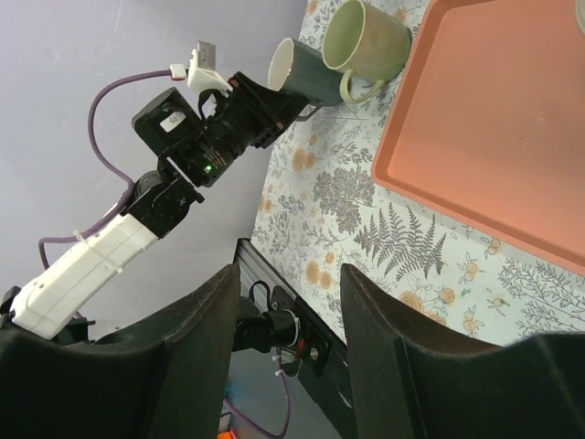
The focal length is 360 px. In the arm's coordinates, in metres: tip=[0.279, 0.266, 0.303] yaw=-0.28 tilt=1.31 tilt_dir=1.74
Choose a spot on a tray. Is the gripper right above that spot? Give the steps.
Tray: at (482, 144)
Spot straight below the gripper: (575, 280)
Offset right in the image ≈ -0.063 m
Offset up in the image ≈ 0.140 m
Image right, in the arm's axes = (cos(yaw), sin(yaw)) = (cos(-0.28), sin(-0.28)) = (0.961, -0.276)
Image up, in the arm's axes = (-sin(yaw), cos(yaw)) = (0.276, 0.961)
Move = offset right * image right + offset up * image up = -0.063 * (0.961, -0.276) + 0.140 * (0.276, 0.961) = (-0.022, 0.152) m
Goal = tip + move = (0.279, 0.266) + (-0.022, 0.152) = (0.257, 0.418) m
Length of the move = sqrt((-0.022)^2 + 0.152^2) = 0.154 m
Lined up (within 0.02 m)? 0.154 >= 0.02, so no
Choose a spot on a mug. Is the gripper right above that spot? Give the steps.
Mug: at (297, 70)
Spot straight below the gripper: (575, 280)
Offset right in the image ≈ -0.260 m
Offset up in the image ≈ 0.299 m
Image right, in the arm's axes = (cos(yaw), sin(yaw)) = (cos(-0.28), sin(-0.28)) = (0.961, -0.276)
Image up, in the arm's axes = (-sin(yaw), cos(yaw)) = (0.276, 0.961)
Move = offset right * image right + offset up * image up = -0.260 * (0.961, -0.276) + 0.299 * (0.276, 0.961) = (-0.167, 0.359) m
Goal = tip + move = (0.279, 0.266) + (-0.167, 0.359) = (0.112, 0.625) m
Length of the move = sqrt((-0.167)^2 + 0.359^2) = 0.396 m
Lined up (within 0.02 m)? 0.396 >= 0.02, so no
